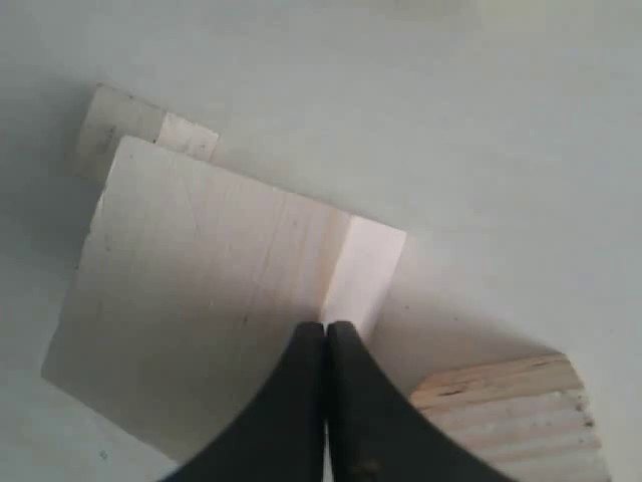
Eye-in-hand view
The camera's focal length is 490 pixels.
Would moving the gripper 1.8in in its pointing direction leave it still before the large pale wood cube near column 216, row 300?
no
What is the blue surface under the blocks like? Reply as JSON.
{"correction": "The surface is light grey, not blue", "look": "plain"}
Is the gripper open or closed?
Closed or nearly closed
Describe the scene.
Pale wooden blocks sit on a plain, light grey surface, seen from above. The biggest block partly hides another behind it, and one with visible grain is at the lower right. Dark gripper fingers reach in from the bottom edge.
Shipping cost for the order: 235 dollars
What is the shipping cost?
235 dollars
